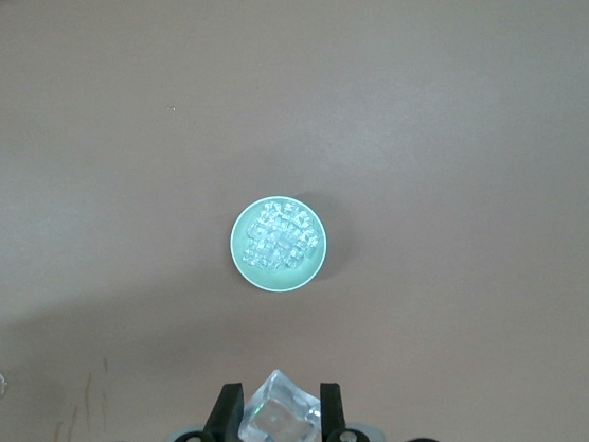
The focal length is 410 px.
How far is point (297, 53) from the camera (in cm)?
57.6
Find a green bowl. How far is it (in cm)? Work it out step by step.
Location: (281, 247)
Opposite edges: (230, 244), (326, 244)
Size in the image = 326 - 230 = 96 px
True size: about 13.6 cm
Depth = focal length * true size / size in the image = 410 * 13.6 / 96 = 58.1 cm
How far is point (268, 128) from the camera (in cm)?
59.6
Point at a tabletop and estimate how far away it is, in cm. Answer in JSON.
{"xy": [496, 159], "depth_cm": 59.4}
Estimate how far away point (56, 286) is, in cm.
64.3
